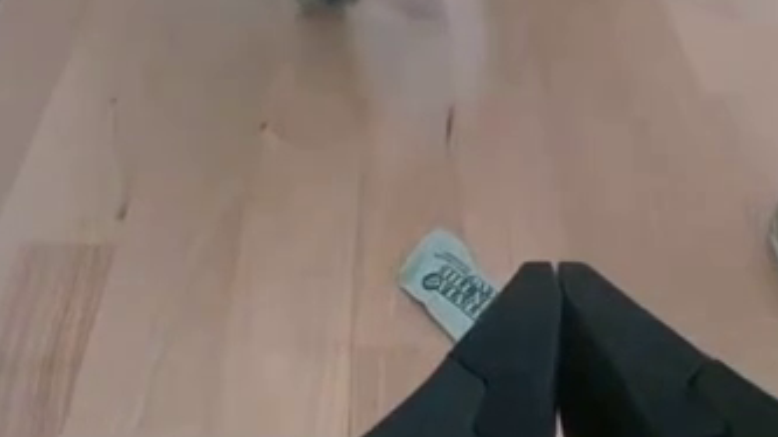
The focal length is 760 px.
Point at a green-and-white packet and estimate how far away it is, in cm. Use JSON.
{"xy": [442, 279], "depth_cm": 31.1}
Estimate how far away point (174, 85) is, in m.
0.362
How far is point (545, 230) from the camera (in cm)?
34.2
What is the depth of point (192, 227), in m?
0.310
